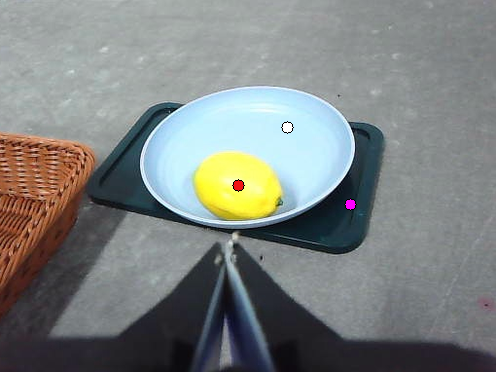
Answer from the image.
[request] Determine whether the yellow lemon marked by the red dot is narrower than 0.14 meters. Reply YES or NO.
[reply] YES
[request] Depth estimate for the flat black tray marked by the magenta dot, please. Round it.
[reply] 0.37 meters
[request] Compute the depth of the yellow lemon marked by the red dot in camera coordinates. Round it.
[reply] 0.34 meters
